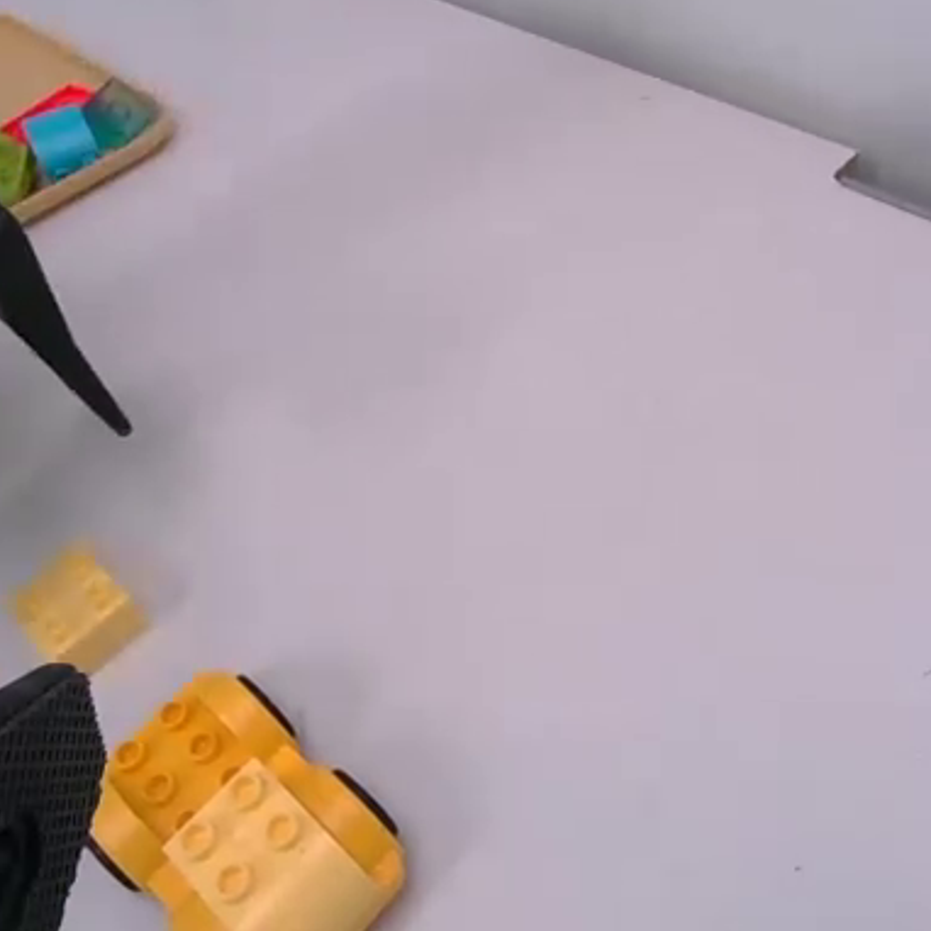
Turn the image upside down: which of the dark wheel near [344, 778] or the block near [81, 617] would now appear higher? The dark wheel.
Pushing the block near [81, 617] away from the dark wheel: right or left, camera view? Left.
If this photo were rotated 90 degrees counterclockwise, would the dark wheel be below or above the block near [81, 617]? Above.
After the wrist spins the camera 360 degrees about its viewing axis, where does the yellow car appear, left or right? Left.
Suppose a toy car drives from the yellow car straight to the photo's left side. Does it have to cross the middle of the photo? No.
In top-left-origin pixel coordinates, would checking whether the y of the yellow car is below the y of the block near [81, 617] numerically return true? No.
